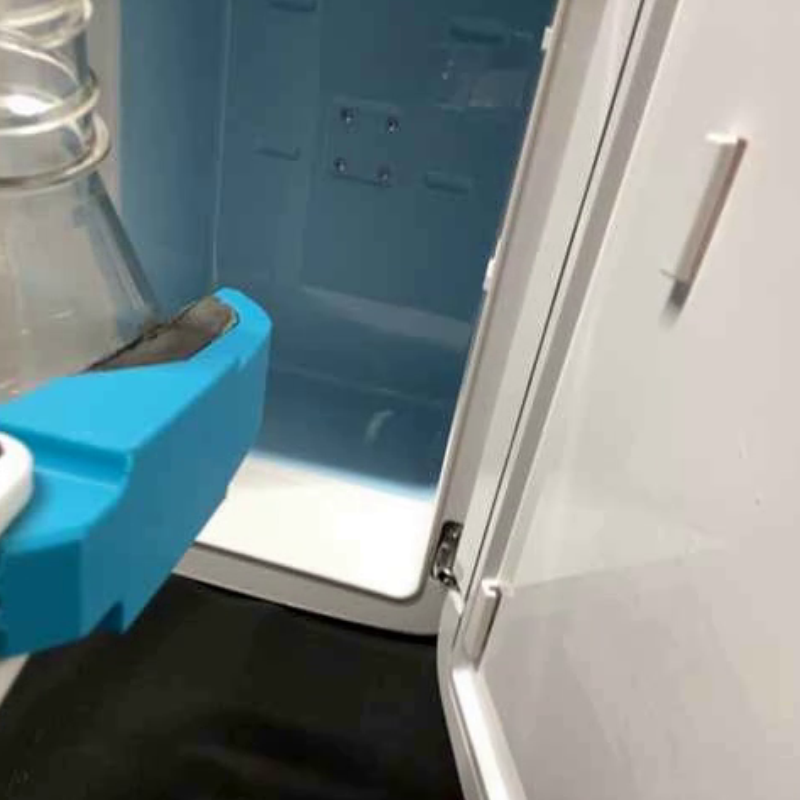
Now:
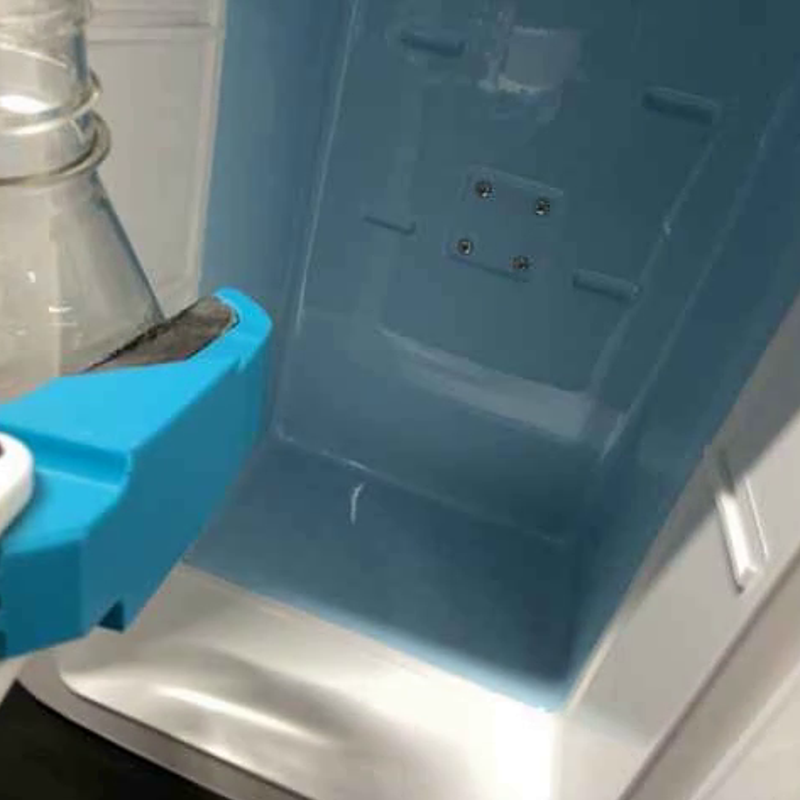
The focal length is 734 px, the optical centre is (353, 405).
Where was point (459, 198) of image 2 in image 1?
[329, 125]
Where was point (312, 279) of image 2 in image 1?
[224, 207]
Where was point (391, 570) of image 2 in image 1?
[306, 428]
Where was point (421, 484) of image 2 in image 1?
[333, 374]
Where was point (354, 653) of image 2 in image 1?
[273, 476]
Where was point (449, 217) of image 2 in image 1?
[323, 141]
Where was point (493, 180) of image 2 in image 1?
[353, 106]
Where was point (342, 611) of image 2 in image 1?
[264, 452]
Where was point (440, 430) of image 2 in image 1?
[341, 324]
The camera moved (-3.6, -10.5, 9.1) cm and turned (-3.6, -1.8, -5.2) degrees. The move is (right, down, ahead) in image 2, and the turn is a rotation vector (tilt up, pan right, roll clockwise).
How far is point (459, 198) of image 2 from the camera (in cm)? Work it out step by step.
Same point in image 1: (329, 125)
Lens distortion: small
With the camera's turn undone = (329, 125) rotated by (3.6, 1.8, 5.2) degrees = (380, 71)
Parallax in y = 71 - 198 = -127 px
Pixels from centre = 71 - 405 = -334 px
Depth = (focal length * move down - pixels from centre * move ahead) / parallax = (734 * (-10.5) - (-334) * 9.1) / (-127) = (-7707 - (-3039.4)) / (-127) = -4667.6 / (-127) = 36.8 cm
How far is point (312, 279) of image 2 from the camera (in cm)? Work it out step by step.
Same point in image 1: (224, 207)
Lens distortion: small
With the camera's turn undone = (224, 207) rotated by (3.6, 1.8, 5.2) degrees = (266, 148)
Parallax in y = 148 - 279 = -131 px
Pixels from centre = 148 - 405 = -257 px
Depth = (focal length * move down - pixels from centre * move ahead) / parallax = (734 * (-10.5) - (-257) * 9.1) / (-131) = (-7707 - (-2338.7)) / (-131) = -5368.3 / (-131) = 41.0 cm
